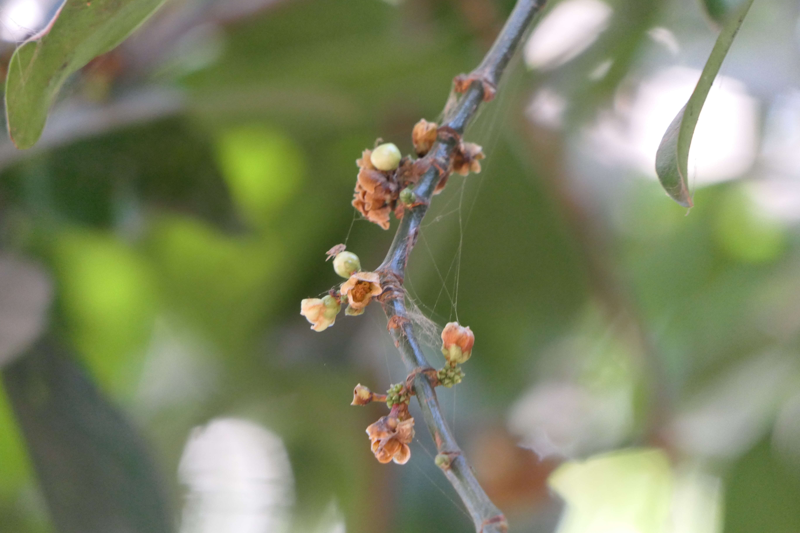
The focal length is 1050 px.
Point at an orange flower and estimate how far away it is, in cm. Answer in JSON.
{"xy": [391, 439], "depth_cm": 11.5}
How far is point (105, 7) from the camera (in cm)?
12.6
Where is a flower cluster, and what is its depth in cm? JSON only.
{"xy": [404, 173], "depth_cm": 12.8}
